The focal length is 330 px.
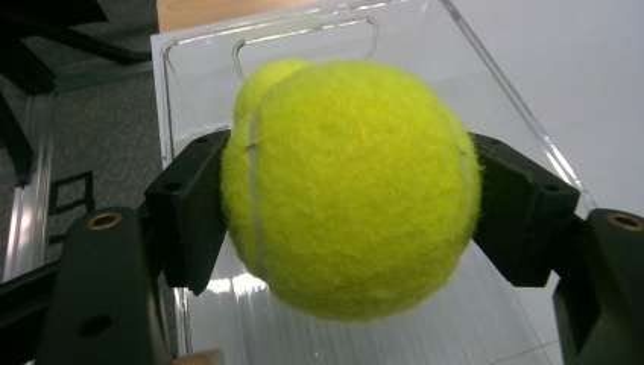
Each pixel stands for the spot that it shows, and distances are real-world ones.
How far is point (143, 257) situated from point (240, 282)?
0.13 metres

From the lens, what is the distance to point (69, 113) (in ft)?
3.60

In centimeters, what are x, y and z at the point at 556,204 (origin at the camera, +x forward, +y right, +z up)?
(7.4, 5.3, -0.5)

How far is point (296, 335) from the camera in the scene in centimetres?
17.2

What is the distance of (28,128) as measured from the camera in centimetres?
106.6

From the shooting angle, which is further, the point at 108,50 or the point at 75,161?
the point at 108,50

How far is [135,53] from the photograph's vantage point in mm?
1162

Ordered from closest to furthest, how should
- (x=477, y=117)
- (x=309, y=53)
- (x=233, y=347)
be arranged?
1. (x=233, y=347)
2. (x=477, y=117)
3. (x=309, y=53)

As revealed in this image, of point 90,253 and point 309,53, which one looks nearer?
point 90,253

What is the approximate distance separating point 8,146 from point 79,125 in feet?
0.61

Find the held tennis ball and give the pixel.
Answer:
[350, 190]

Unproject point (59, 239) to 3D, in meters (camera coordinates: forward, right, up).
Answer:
(0.910, -0.730, -0.158)

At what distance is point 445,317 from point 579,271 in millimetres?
120

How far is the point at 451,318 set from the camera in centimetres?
17.6

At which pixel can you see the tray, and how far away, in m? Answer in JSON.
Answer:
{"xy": [486, 84], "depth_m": 0.249}

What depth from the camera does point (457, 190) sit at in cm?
6.2

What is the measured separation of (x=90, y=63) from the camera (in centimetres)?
118.1

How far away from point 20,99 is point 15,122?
0.692ft

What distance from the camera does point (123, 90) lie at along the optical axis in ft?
3.73
